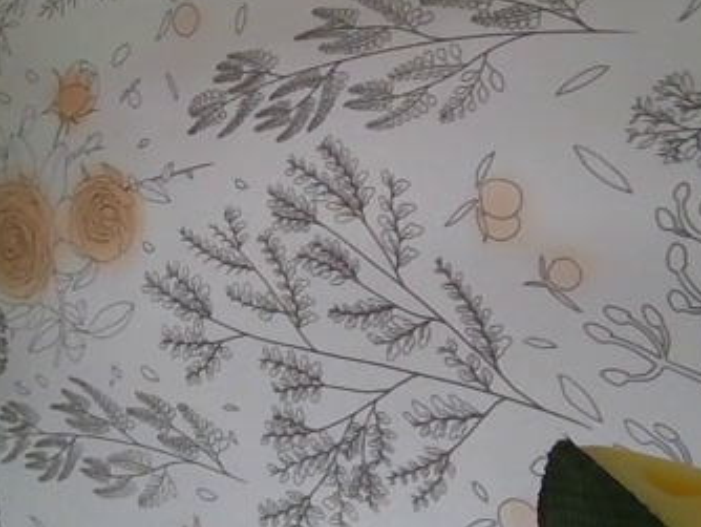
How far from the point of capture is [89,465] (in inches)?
9.94

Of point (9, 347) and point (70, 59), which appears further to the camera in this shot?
point (9, 347)

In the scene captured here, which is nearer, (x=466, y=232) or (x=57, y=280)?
(x=466, y=232)

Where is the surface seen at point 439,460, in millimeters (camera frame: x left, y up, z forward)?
(-20, -45, 197)

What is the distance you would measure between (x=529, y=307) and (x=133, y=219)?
0.115 meters

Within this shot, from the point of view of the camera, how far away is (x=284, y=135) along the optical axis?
20.7 centimetres

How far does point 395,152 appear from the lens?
19.3cm

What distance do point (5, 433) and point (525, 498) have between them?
0.572ft

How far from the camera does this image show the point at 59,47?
0.241 m

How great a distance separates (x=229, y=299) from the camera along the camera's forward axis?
0.724ft

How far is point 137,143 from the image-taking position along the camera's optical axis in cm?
23.0

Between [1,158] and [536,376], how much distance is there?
0.181 metres

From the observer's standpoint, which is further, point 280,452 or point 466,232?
point 280,452

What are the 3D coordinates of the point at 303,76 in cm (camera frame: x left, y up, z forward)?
(1.2, 4.7, 20.2)

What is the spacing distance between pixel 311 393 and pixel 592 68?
0.333ft

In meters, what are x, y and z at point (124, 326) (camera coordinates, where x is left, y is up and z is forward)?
(0.067, -0.019, 0.240)

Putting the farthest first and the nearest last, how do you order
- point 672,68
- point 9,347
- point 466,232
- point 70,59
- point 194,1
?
point 9,347
point 70,59
point 194,1
point 466,232
point 672,68

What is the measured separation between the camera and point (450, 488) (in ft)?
0.646

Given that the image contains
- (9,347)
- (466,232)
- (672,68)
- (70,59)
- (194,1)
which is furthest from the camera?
(9,347)

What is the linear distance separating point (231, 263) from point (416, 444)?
0.065m

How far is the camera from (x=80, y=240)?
0.802 feet

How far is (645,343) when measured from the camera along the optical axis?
17.4 cm

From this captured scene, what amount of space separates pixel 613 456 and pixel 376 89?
120mm
